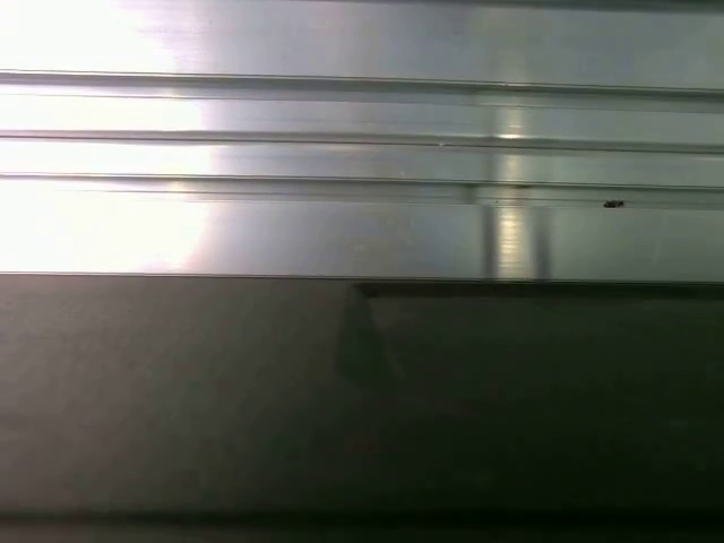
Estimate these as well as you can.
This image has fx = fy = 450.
1. What is the true 3D distance from point column 687, row 144 to point column 527, row 117 (inches)? Number only.
2.8
2. So how far away from us is point column 190, row 196 in this picture (inches)? Number only.
7.5
3. How far from the camera would you say point column 448, row 147 is (inches)? Number only.
7.5
4. Looking at this photo, what's the depth of point column 527, row 117 (inches)? Number only.
7.4
5. Need depth of point column 687, row 144 from the camera. Use inches. Number only.
7.5
